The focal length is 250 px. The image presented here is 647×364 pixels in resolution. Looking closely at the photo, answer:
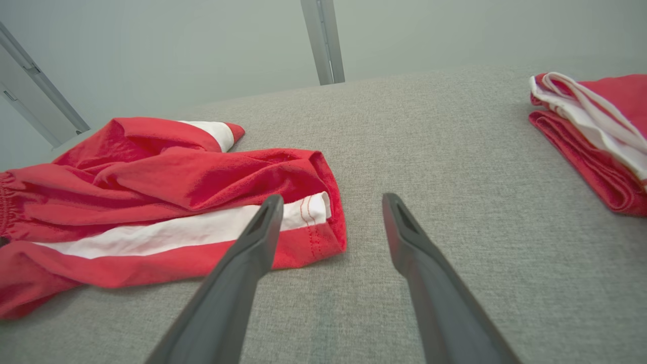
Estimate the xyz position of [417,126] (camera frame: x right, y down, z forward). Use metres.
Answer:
(0.092, -0.054, 0.240)

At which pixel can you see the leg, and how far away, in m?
(324,227), 0.144 m

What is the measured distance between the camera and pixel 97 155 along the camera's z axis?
26.5cm

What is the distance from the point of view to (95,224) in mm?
187

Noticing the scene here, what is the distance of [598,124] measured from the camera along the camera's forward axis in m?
0.161

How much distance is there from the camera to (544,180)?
0.551 feet

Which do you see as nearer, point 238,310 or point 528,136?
point 238,310

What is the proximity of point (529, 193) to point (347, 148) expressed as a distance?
14.1cm

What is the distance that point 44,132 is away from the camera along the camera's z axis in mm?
811

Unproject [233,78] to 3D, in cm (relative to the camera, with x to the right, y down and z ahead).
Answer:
(-24.7, -29.3, 69.6)

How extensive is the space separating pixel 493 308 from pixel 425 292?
0.089m

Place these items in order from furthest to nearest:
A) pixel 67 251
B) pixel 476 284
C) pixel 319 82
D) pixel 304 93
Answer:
pixel 319 82 → pixel 304 93 → pixel 67 251 → pixel 476 284

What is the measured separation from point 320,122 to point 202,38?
55.3cm

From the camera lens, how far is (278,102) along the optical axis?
0.355m

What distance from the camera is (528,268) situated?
5.25 inches

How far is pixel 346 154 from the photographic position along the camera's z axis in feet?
0.750

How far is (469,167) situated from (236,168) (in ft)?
0.572

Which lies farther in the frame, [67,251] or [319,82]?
[319,82]
